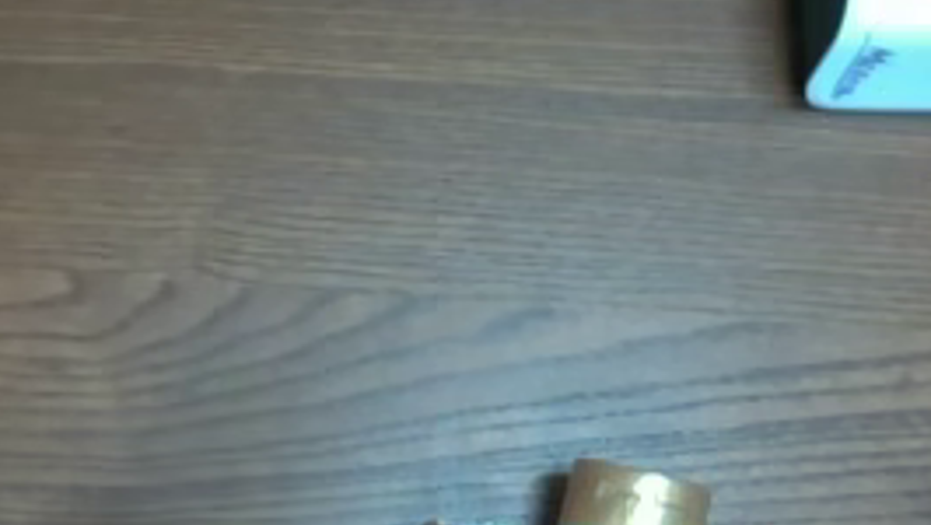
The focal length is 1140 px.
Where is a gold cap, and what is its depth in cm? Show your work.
Location: (642, 505)
Opposite edges: (569, 489), (705, 524)
Size in pixels = sqrt((705 - 569)^2 + (524 - 489)^2) = 140 px
Real size: about 4.7 cm
Depth = focal length * real size / size in pixels = 1140 * 4.7 / 140 = 38.3 cm
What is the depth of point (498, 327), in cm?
44.0
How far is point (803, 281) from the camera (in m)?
0.45
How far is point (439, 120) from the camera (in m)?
0.46
